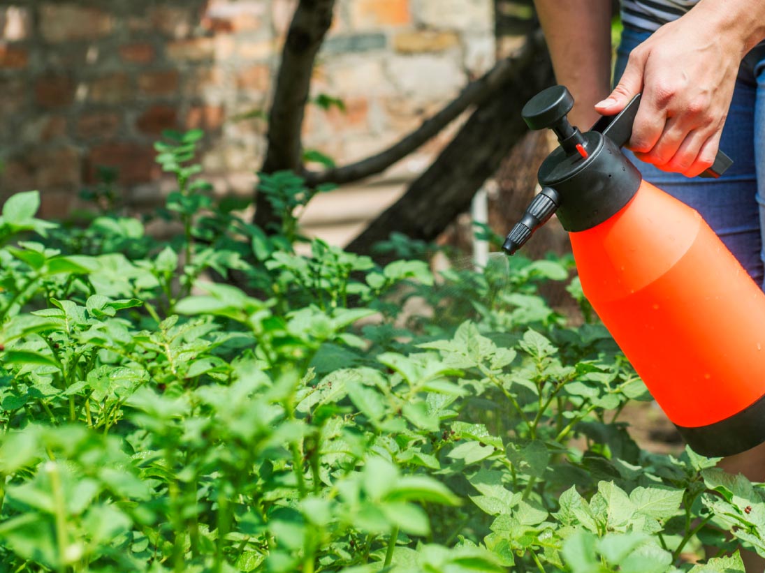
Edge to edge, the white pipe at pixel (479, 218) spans 3.0 cm.
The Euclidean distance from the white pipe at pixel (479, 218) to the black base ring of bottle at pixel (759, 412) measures 140.7 cm.
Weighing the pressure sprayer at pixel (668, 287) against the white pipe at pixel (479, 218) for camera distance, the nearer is the pressure sprayer.
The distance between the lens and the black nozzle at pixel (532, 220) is 97.3 cm.
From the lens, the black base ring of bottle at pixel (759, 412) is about 98.1 cm away.
